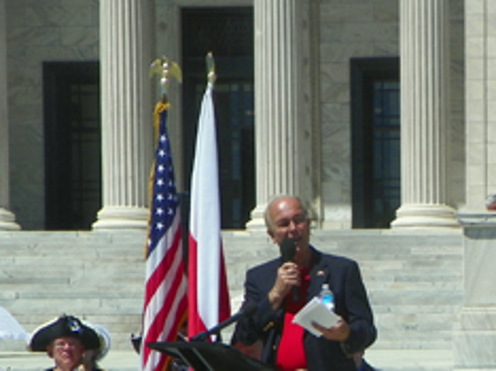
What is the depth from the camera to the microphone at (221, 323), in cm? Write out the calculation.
Edges: (192, 341), (247, 307)
Physical size across the line of sight: about 33.1 cm
Apparent size = sqrt((247 - 192)^2 + (341 - 307)^2) = 65 px
Focal length: about 1530 px
Distance = focal length * physical size / apparent size = 1530 * 33.1 / 65 = 779.1 cm
